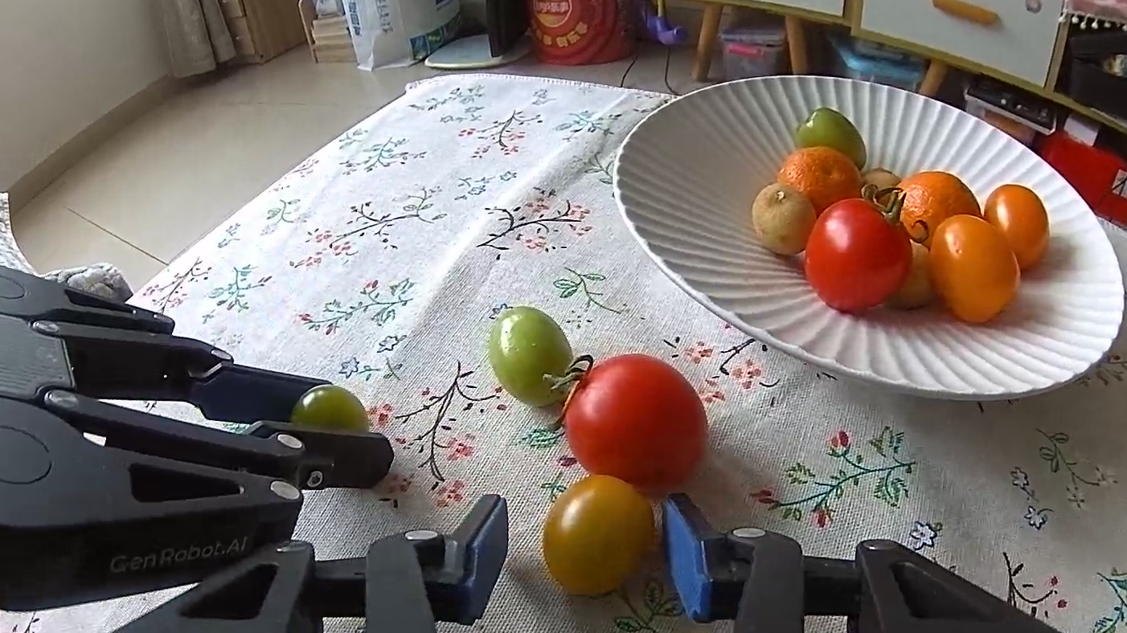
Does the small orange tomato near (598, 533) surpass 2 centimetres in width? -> Yes.
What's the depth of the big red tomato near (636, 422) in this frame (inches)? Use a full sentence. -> The range from the camera to the big red tomato near (636, 422) is 6.0 inches.
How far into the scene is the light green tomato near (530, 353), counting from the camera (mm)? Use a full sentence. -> Looking through the camera, the light green tomato near (530, 353) is about 182 millimetres away.
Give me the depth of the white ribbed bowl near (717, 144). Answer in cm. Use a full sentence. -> Seen from the camera, the white ribbed bowl near (717, 144) lies at a depth of 24.1 centimetres.
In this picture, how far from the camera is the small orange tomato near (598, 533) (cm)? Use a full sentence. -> The z-distance from the camera to the small orange tomato near (598, 533) is 13.9 centimetres.
